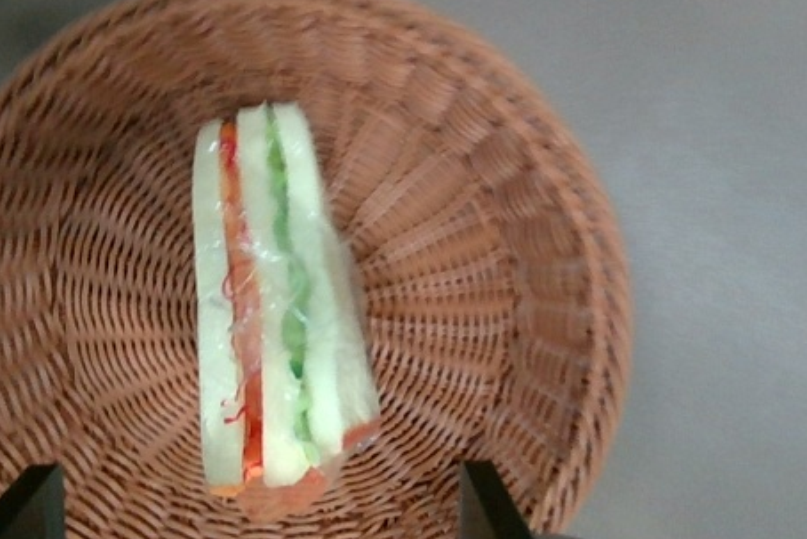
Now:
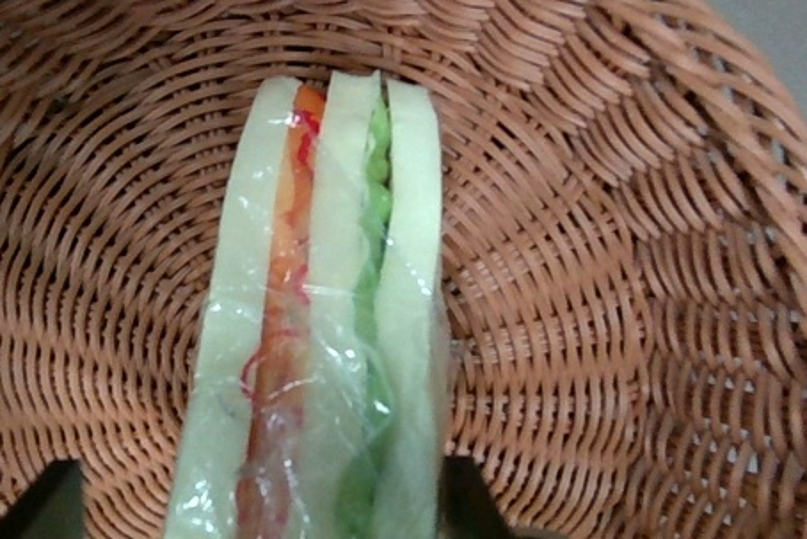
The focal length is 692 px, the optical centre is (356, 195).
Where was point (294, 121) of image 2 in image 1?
[221, 148]
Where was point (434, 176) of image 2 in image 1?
[308, 155]
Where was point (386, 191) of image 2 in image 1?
[282, 171]
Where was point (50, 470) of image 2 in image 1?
on the gripper
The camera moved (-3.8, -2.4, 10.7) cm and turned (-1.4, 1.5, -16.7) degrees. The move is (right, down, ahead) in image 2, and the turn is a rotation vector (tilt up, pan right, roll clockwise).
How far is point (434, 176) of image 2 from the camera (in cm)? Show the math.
In image 1: (308, 155)
Lens distortion: small
Without the rotation = (308, 155) rotated by (1.4, -1.5, 16.7) degrees = (306, 123)
Parallax in x = 306 − 434 = -128 px
Pixels from centre = 306 − 356 = -50 px
Depth = (focal length × move right − pixels from centre × move ahead) / parallax = (692 × (-3.8) − (-50) × 10.7) / (-128) = (-2629.6 − (-535)) / (-128) = -2094.6 / (-128) = 16.4 cm
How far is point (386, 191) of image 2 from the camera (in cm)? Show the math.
In image 1: (282, 171)
Lens distortion: small
Without the rotation = (282, 171) rotated by (1.4, -1.5, 16.7) degrees = (276, 131)
Parallax in x = 276 − 386 = -110 px
Pixels from centre = 276 − 356 = -80 px
Depth = (focal length × move right − pixels from centre × move ahead) / parallax = (692 × (-3.8) − (-80) × 10.7) / (-110) = (-2629.6 − (-856)) / (-110) = -1773.6 / (-110) = 16.1 cm
